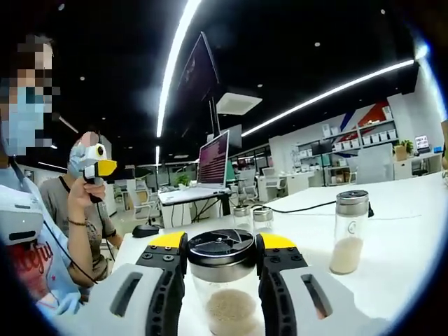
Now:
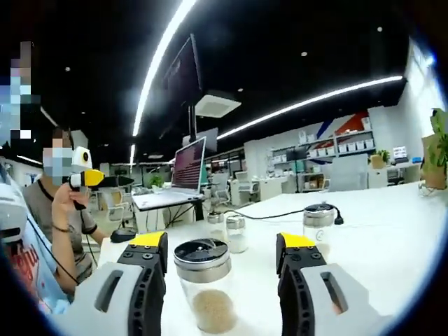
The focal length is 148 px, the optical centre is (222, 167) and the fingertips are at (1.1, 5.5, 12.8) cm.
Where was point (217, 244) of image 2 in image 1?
[243, 238]
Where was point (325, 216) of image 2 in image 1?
[360, 203]
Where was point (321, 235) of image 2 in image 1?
[354, 227]
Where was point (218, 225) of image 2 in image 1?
[244, 218]
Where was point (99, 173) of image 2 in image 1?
[113, 163]
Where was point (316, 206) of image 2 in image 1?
[349, 193]
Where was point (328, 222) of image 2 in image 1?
[362, 210]
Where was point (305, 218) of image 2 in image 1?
[338, 205]
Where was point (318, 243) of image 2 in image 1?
[349, 236]
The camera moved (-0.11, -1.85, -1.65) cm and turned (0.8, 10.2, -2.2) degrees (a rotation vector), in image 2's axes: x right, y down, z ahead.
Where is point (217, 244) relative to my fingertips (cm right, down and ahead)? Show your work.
Match in image 1: (243, 238)
Lens distortion: small
Without the rotation = (243, 238) rotated by (-0.8, -10.2, 2.2) degrees = (214, 240)
Disparity in y = 240 - 244 = -4 px, too small to triangulate
Depth ≈ 13.1 cm
Right of the camera ≈ -0.5 cm
Down from the camera ≈ 7.6 cm
From the fingertips = (right, down, depth) - fingertips = (-0.5, 7.6, 13.1) - (1.1, 5.5, 12.8) = (-1.6, 2.1, 0.3) cm
Is that point where the fingertips would close? no
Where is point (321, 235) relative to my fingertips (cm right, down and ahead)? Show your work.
Match in image 1: (354, 227)
Lens distortion: too large to triangulate
Depth ≈ 16.7 cm
Right of the camera ≈ 14.8 cm
Down from the camera ≈ 10.2 cm
From the fingertips = (right, down, depth) - fingertips = (14.8, 10.2, 16.7) - (1.1, 5.5, 12.8) = (13.7, 4.7, 3.9) cm
Is that point where the fingertips would close? no
